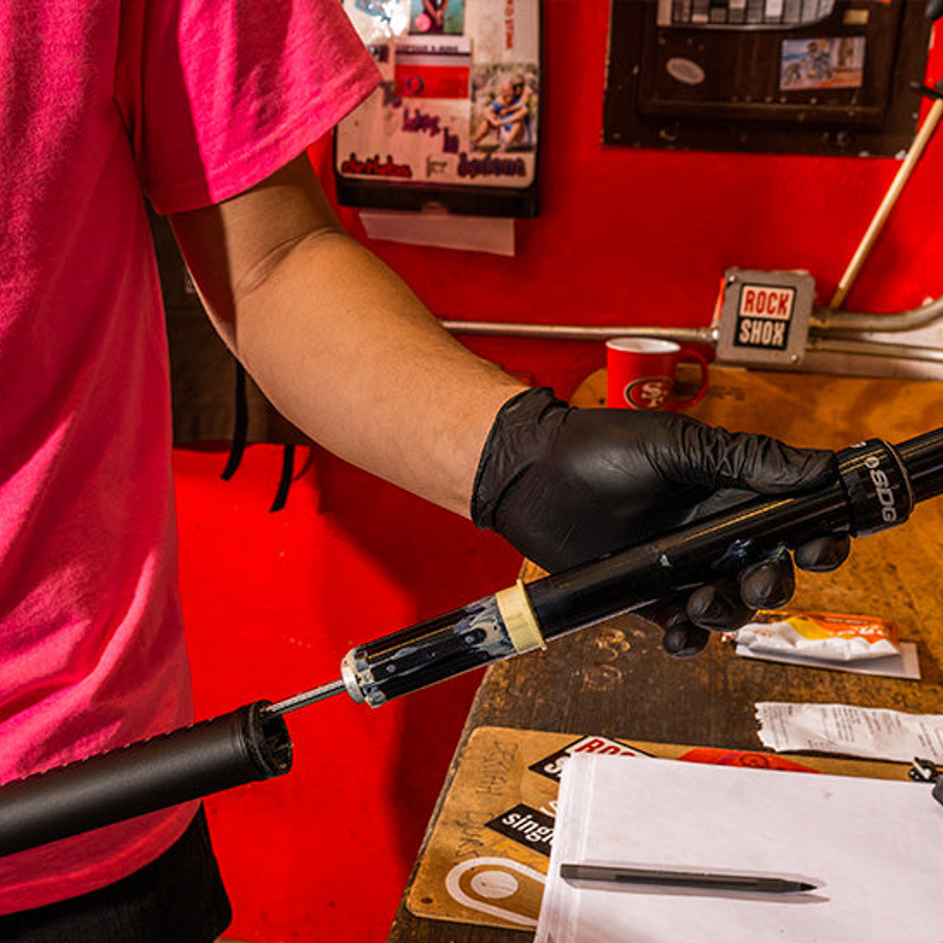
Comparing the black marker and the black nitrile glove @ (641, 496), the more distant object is the black marker.
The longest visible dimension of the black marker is 128 mm.
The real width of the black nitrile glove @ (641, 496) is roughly 102 mm.
